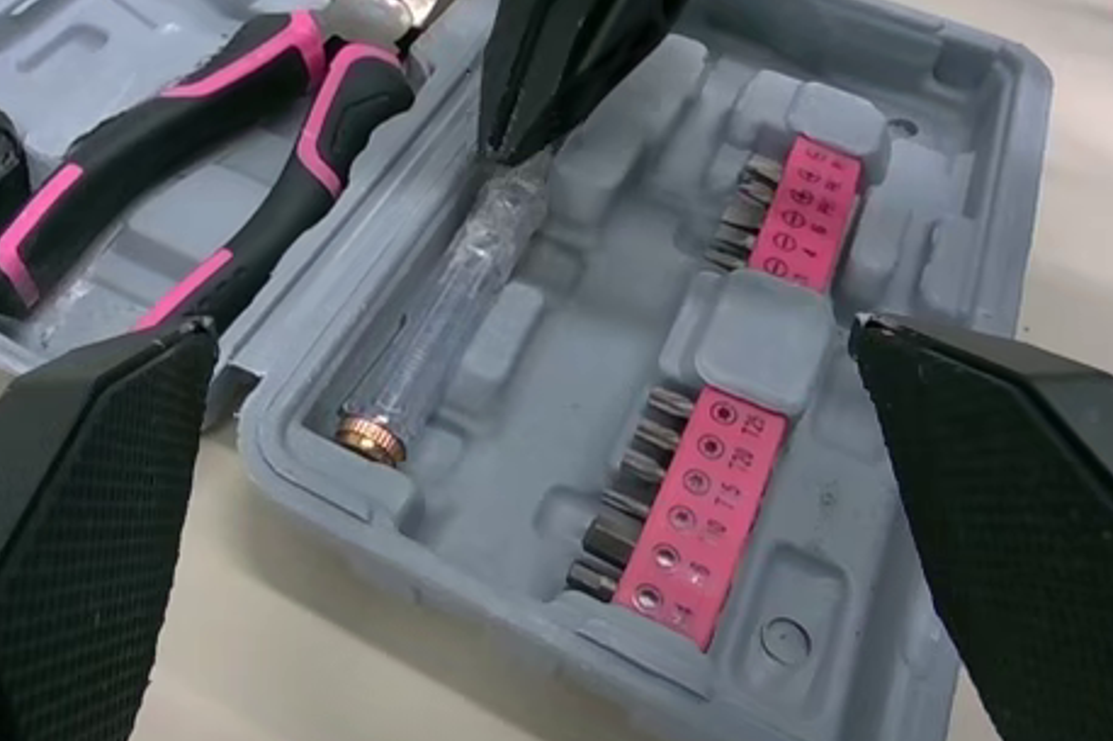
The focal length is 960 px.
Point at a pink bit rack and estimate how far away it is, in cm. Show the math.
Position in the image: (722, 487)
Edge pixels: (654, 497), (749, 535)
Size in the image = √((749 - 654)² + (535 - 497)²) = 102 px
True size ≈ 1.6 cm
Depth = focal length × true size / size in the image = 960 × 1.6 / 102 = 15.1 cm
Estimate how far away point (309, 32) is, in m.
0.23
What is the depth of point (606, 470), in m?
0.17
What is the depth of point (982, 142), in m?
0.23
